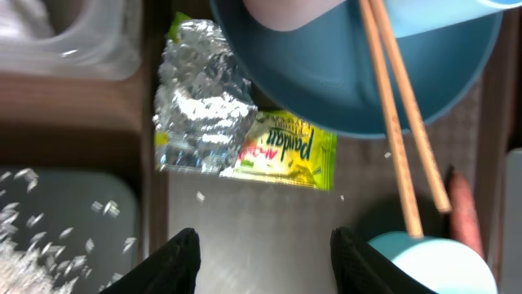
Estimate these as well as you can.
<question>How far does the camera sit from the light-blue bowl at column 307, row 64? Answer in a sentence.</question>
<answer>The distance between the lens and the light-blue bowl at column 307, row 64 is 199 millimetres.</answer>
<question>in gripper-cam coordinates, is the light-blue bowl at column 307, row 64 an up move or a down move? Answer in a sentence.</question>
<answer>To aim directly at the light-blue bowl at column 307, row 64, the end effector must shift, in its own camera frame, up.</answer>
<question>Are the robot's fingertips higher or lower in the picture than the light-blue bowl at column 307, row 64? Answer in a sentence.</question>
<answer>In the picture, the robot's fingertips appear lower than the light-blue bowl at column 307, row 64.</answer>
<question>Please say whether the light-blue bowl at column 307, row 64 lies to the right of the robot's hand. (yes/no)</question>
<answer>Yes.</answer>
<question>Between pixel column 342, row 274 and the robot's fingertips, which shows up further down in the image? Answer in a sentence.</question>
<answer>In the image, pixel column 342, row 274 appears further down.</answer>
